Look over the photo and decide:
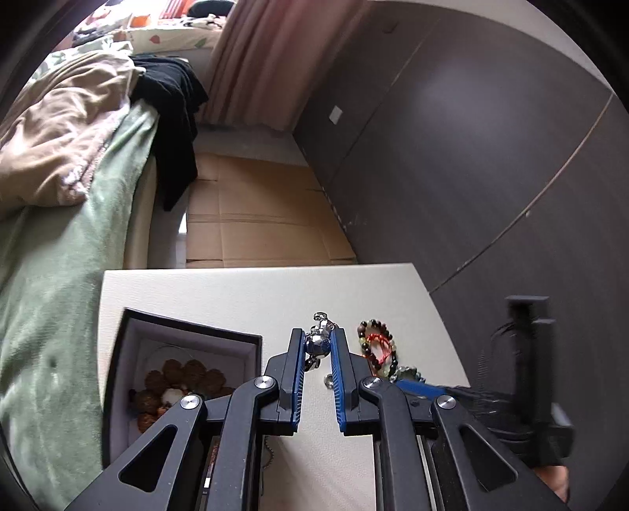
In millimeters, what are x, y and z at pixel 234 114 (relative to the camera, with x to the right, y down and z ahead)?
(-504, -976, 1200)

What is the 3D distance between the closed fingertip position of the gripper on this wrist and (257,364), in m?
0.06

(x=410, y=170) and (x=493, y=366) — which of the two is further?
(x=410, y=170)

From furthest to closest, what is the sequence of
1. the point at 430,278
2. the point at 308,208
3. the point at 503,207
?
the point at 308,208 → the point at 430,278 → the point at 503,207

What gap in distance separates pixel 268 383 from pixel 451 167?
31.65 inches

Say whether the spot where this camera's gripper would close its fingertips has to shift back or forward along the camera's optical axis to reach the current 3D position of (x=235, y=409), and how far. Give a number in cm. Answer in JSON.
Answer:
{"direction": "back", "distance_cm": 6.8}

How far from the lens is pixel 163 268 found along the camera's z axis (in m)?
0.66

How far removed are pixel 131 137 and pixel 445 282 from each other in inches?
35.70

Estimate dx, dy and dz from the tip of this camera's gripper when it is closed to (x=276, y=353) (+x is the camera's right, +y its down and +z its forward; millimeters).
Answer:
(-38, 43, 92)

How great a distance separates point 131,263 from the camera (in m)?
0.37

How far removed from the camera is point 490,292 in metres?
0.55

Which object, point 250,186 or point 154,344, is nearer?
point 154,344

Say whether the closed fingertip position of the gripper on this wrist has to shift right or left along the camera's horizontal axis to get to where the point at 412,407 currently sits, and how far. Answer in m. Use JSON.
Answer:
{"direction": "right", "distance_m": 0.033}

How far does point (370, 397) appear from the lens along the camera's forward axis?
0.07 metres

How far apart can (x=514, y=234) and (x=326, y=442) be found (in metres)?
0.65

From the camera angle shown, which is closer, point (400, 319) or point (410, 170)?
point (400, 319)

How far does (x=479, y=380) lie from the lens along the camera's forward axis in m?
0.57

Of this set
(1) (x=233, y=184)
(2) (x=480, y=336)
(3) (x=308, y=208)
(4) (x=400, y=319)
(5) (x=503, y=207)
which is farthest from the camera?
(3) (x=308, y=208)

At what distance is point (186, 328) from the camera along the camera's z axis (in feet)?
0.49

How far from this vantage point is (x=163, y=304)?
19.5 cm

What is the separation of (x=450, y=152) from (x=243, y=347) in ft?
2.62

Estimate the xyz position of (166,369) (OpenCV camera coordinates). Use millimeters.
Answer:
(-113, 73, 147)

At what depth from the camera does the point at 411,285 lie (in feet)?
1.20

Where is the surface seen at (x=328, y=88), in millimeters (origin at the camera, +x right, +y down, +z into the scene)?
(71, -1111, 1143)

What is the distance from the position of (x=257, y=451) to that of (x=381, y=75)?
4.093 ft

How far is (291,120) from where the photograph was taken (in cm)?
140.6

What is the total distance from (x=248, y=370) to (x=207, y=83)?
1474mm
